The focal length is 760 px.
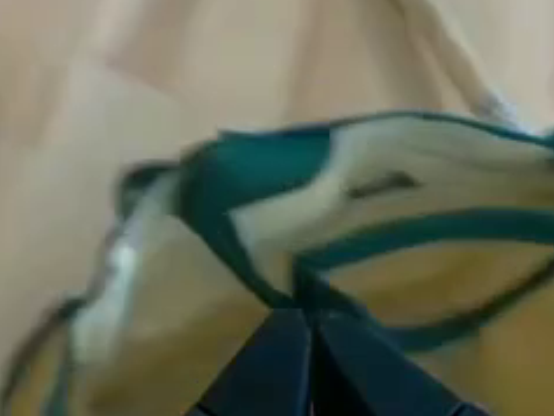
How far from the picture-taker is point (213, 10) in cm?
35.2

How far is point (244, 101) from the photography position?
339 mm

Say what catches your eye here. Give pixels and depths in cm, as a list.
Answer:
- wooden stick (433,26): 38.4 cm

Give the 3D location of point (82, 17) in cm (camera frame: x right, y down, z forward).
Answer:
(-8.4, -8.2, 32.4)

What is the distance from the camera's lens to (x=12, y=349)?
263mm

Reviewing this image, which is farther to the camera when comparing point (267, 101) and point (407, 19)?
point (407, 19)

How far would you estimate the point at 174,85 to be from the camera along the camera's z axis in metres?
0.33

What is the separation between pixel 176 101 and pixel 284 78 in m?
0.06

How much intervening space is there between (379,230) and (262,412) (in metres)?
0.11

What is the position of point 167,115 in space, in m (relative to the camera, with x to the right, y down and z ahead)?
(-0.047, -0.039, 0.322)

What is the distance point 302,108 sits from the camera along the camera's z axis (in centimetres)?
35.0

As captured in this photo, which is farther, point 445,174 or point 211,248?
point 445,174

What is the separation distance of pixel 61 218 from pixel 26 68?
6.6cm

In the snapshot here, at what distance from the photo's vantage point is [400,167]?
0.18 meters

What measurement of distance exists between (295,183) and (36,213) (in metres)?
0.15

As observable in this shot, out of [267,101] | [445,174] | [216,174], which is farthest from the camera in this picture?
[267,101]

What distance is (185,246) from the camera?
0.16 metres

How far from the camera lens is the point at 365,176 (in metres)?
0.18
